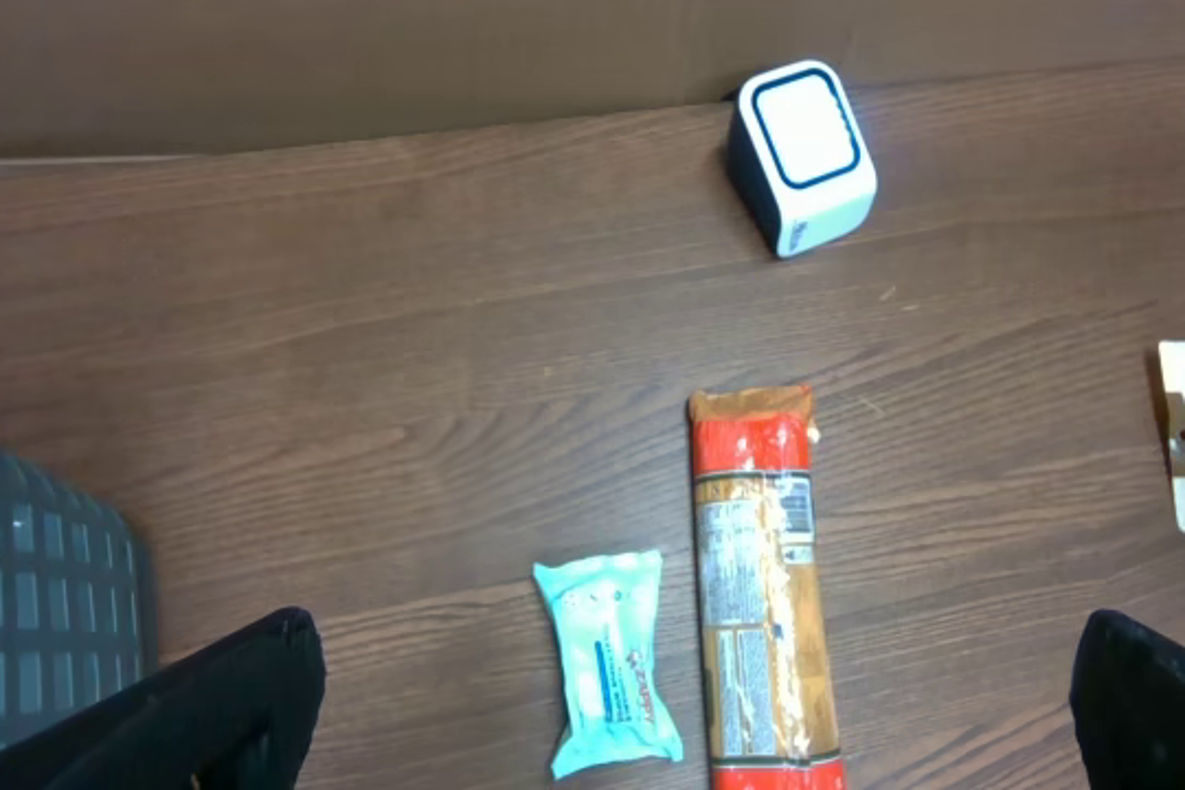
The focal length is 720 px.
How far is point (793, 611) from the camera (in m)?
0.461
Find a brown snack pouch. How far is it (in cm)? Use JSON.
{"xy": [775, 738], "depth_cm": 43.6}
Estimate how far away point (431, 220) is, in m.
0.572
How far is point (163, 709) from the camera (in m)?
0.068
